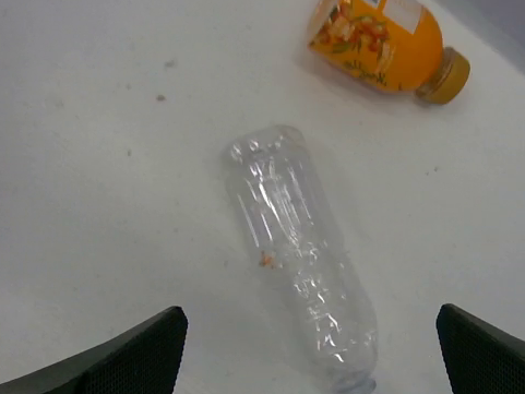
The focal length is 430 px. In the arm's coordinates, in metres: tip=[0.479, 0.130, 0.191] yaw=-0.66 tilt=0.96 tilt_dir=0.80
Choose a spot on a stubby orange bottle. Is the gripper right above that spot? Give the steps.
Stubby orange bottle: pixel (383, 36)
Where the gripper would land: (282, 292)
Gap right in the picture: about 0.064 m
Gap up in the picture: about 0.169 m
Picture right, in the arm's axes = (cos(yaw), sin(yaw)) = (cos(-0.66), sin(-0.66)) = (0.790, -0.613)
Picture up, in the arm's axes = (-sin(yaw), cos(yaw)) = (0.613, 0.790)
Move = gap right * picture right + gap up * picture up = 0.064 * (0.790, -0.613) + 0.169 * (0.613, 0.790) = (0.154, 0.094) m
New position = tip + move = (0.479, 0.130) + (0.154, 0.094) = (0.633, 0.224) m
Distance to move = sqrt(0.154^2 + 0.094^2) = 0.180 m
Lined up (within 0.02 m)? 0.180 >= 0.02, so no
